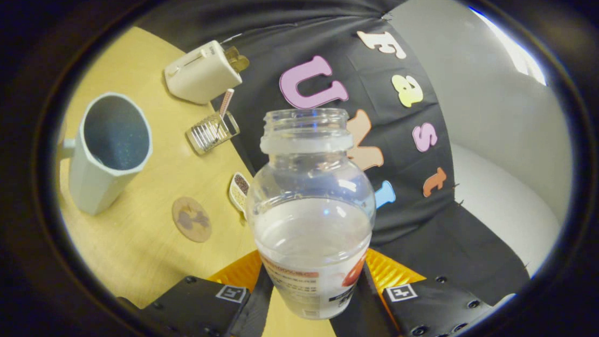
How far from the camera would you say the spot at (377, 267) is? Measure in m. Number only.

0.089

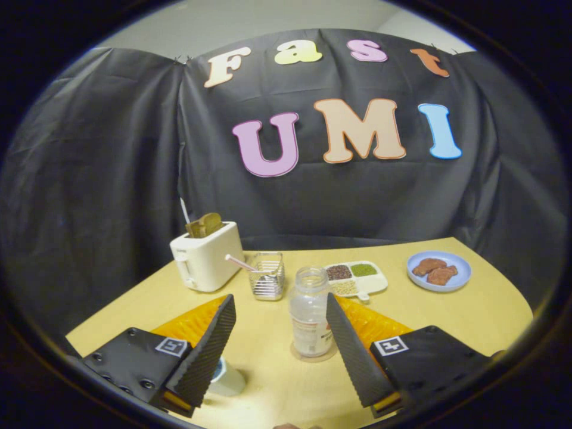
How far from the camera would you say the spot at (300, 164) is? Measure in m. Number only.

0.780

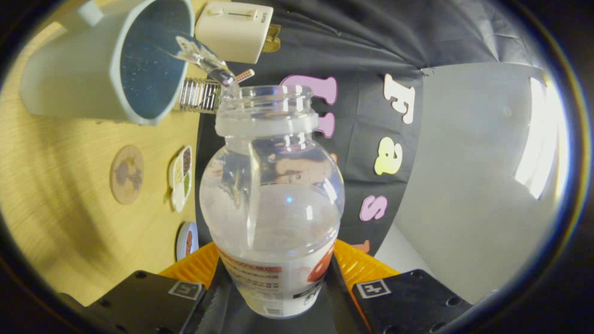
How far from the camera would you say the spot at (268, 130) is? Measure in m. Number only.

0.070

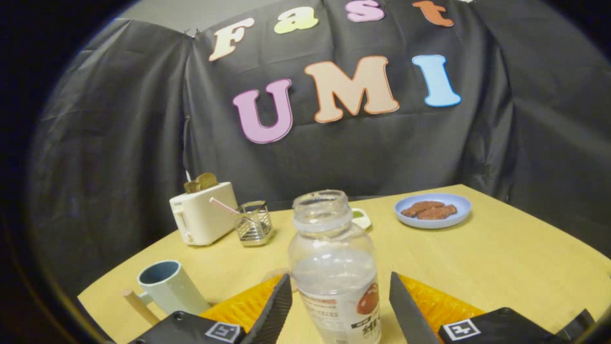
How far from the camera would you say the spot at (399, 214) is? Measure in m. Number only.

0.417

